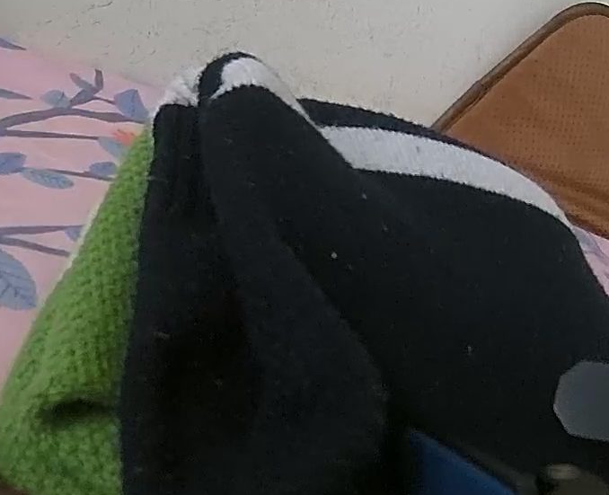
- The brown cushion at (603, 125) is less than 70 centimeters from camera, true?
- yes
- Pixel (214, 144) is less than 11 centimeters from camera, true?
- no
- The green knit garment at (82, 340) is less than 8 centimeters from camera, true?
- no
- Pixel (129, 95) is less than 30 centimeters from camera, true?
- no
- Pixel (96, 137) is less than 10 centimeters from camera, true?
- no
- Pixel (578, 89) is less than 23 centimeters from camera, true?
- no
